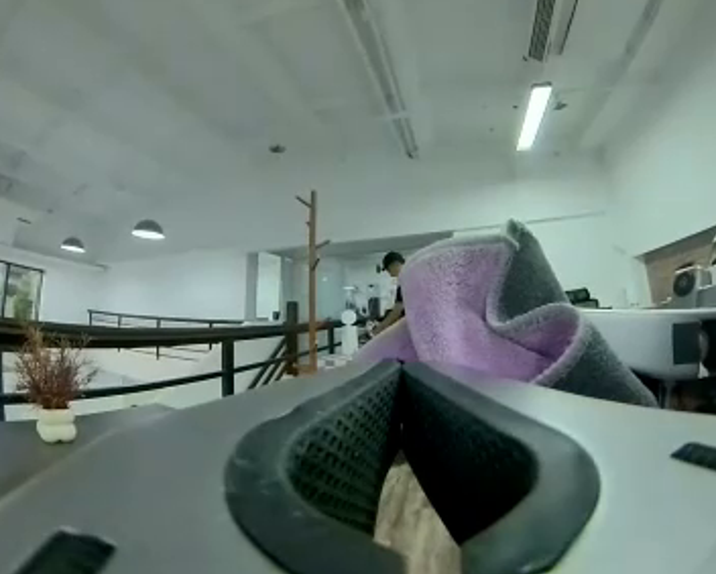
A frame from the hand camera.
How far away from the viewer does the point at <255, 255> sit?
5.56 m.

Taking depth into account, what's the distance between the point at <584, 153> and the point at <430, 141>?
Approximately 2.48 m.

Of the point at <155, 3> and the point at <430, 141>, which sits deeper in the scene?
The more distant is the point at <430, 141>.

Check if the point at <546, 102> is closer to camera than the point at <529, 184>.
yes

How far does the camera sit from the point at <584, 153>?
3.63 m or so.

